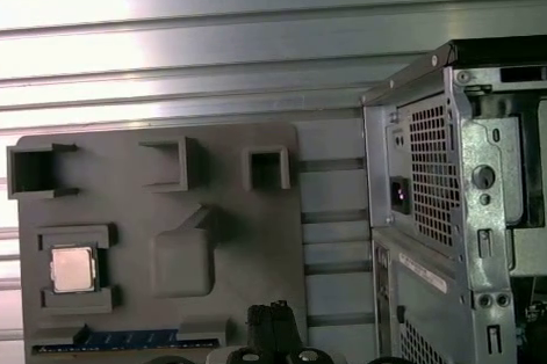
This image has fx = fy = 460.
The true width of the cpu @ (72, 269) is 3.5cm.
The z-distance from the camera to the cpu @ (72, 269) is 34.1cm.
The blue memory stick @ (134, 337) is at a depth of 33.9cm.
